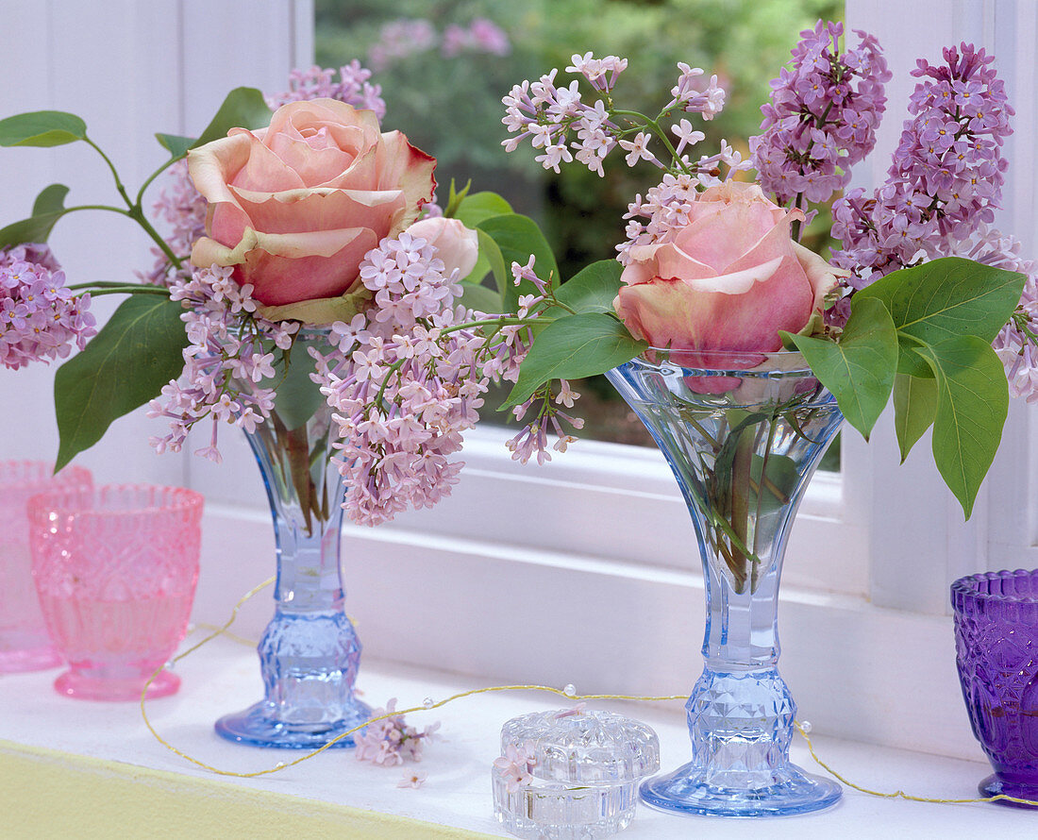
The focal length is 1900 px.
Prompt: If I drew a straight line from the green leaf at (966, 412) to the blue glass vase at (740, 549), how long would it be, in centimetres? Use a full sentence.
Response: The actual distance between the green leaf at (966, 412) and the blue glass vase at (740, 549) is close to 10.4 centimetres.

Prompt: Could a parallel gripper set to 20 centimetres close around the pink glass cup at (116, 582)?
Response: Yes.

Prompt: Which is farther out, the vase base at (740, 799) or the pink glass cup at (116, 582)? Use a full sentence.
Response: For the vase base at (740, 799) versus the pink glass cup at (116, 582), the deeper object is the pink glass cup.

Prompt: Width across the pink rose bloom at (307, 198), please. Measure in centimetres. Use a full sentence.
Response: To fit around the pink rose bloom at (307, 198), the fingers should spread 9.6 centimetres.

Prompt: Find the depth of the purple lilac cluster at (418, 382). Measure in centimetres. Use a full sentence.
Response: The z-distance from the camera to the purple lilac cluster at (418, 382) is 65.1 centimetres.

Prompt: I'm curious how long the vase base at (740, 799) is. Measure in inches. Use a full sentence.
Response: Taking its longest dimension, the vase base at (740, 799) measures about 3.0 inches.

